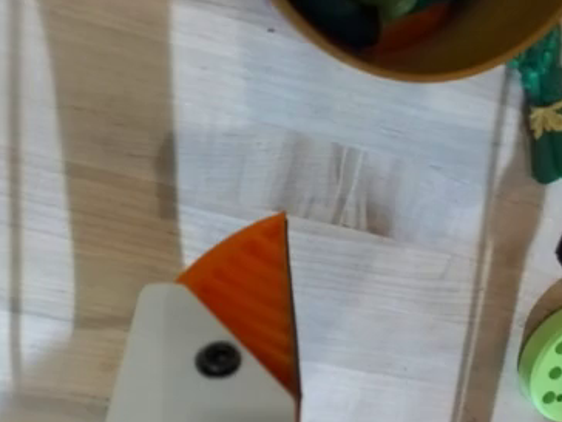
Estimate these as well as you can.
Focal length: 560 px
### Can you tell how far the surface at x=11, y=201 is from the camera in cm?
29.3cm.

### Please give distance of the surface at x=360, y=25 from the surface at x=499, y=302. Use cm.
20.4cm.

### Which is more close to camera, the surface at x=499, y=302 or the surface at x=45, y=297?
The surface at x=45, y=297.

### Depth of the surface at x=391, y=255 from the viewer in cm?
33.7cm.

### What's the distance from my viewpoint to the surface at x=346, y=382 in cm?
36.0cm.

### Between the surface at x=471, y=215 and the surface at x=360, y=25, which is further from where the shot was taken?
The surface at x=471, y=215.

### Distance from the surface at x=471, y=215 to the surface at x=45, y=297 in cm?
25.1cm.

